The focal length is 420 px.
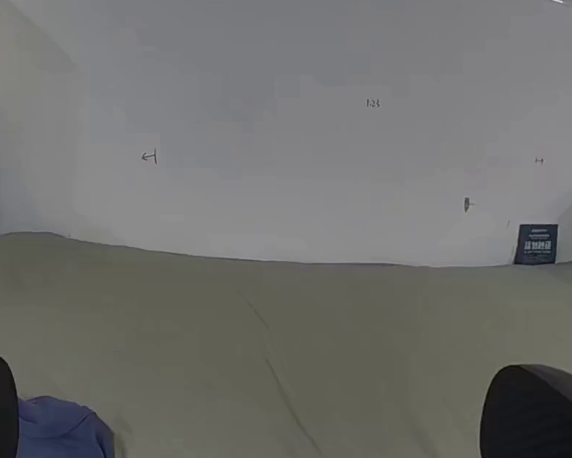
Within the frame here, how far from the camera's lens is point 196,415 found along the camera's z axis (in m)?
0.499

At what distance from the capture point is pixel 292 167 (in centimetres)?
118.3

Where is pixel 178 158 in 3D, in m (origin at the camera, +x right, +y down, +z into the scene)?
(-0.312, -0.201, 1.164)

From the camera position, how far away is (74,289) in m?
0.808

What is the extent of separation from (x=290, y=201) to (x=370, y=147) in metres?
0.284

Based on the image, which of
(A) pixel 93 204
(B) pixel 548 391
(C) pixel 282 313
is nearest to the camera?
(B) pixel 548 391

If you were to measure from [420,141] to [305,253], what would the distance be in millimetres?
481

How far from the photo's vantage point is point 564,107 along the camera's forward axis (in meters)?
1.176

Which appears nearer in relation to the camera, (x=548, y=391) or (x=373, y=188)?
(x=548, y=391)

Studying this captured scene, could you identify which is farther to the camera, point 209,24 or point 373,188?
point 373,188

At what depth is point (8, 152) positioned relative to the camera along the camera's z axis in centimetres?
113.2

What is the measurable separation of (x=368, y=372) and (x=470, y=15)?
1086 mm

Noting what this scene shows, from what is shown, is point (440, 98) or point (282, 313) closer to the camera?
point (282, 313)

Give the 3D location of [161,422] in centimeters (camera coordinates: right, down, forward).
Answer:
(-15.0, 24.8, 47.5)

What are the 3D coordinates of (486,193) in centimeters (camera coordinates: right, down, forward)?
(64.5, -9.8, 123.4)

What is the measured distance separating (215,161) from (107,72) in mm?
427

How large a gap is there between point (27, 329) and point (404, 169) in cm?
105.1

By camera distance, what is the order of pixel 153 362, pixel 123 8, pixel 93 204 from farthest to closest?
pixel 93 204
pixel 123 8
pixel 153 362

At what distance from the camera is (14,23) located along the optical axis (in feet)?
3.374

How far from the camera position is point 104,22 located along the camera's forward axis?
1052mm

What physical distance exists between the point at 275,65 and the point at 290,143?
0.229m

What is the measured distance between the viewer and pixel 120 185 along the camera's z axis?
1175 millimetres

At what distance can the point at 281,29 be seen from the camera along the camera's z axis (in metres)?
1.087
